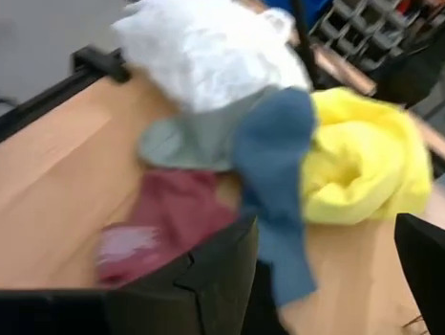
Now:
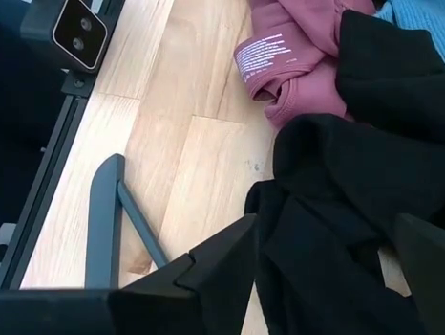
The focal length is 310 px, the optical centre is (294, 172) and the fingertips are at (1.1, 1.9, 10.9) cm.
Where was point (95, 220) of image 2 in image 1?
out of view
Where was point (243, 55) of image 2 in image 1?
[110, 236]
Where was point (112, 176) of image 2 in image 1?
out of view
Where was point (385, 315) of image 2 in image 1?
out of view
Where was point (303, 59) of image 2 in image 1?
[163, 259]
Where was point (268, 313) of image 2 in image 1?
out of view
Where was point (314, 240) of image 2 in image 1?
out of view
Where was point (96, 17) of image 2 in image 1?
out of view
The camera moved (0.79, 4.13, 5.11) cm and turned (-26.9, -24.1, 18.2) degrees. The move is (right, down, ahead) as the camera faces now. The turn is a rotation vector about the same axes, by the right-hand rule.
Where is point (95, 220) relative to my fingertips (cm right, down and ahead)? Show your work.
Same point in image 1: out of view, so can't triangulate
Estimated depth ≈ 23.1 cm
Right of the camera ≈ -15.1 cm
Down from the camera ≈ 3.6 cm
Offset = (right, down, depth) - fingertips = (-15.1, 3.6, 23.1) - (1.1, 1.9, 10.9) = (-16.2, 1.7, 12.2) cm
If I closed now, would that point be between the fingertips? no
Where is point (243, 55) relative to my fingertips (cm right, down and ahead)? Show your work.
Same point in image 1: (110, 236)
Lens distortion: small
Without the rotation = (110, 236) rotated by (26.9, 24.1, -18.2) degrees = (262, 117)
Parallax in y = 117 - 55 = 62 px
Pixels from centre = 117 - 172 = -55 px
Depth = (focal length · move down - pixels from centre · move ahead) / parallax = (310 · 4.13 - (-55) · 5.11) / 62 = (1280.3 - (-281.05)) / 62 = 1561.35 / 62 = 25.2 cm
Right of the camera = (x - centre x) · depth / focal length = (243 - 294) · 25.2 / 310 = -4.1 cm
Down from the camera = (y - centre y) · depth / focal length = (55 - 172) · 25.2 / 310 = -9.5 cm
Offset = (right, down, depth) - fingertips = (-4.1, -9.5, 25.2) - (1.1, 1.9, 10.9) = (-5.2, -11.4, 14.3) cm
If I closed now, would that point be between the fingertips? no
